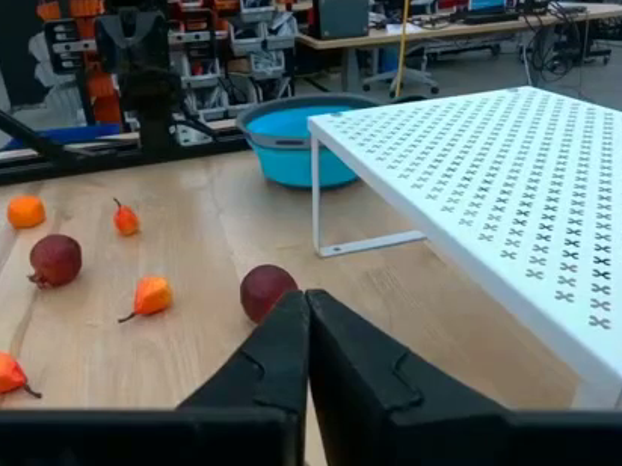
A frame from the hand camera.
* **front-most of the surface at (172, 160), the surface at (424, 311):** The surface at (424, 311).
* **point-to-point distance the surface at (497, 335)–the surface at (424, 311):** 5.5 centimetres.
* **the surface at (278, 133) distance to camera:** 67.4 centimetres.
